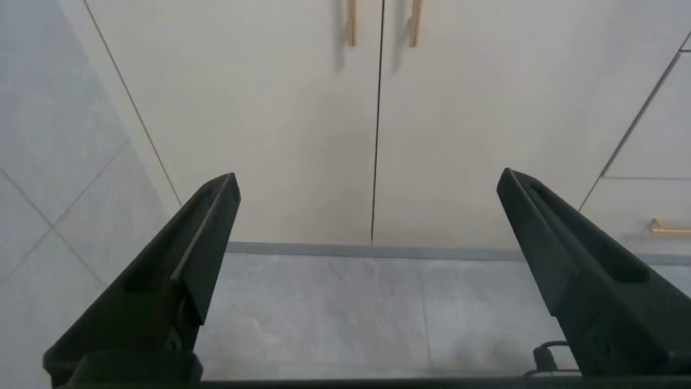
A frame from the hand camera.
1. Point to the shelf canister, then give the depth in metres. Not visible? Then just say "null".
null
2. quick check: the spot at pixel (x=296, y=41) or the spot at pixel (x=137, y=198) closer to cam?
Should be the spot at pixel (x=296, y=41).
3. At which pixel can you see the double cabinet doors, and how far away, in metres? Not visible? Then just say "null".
(x=377, y=119), 0.565 meters
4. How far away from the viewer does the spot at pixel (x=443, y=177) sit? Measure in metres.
About 0.638 meters.
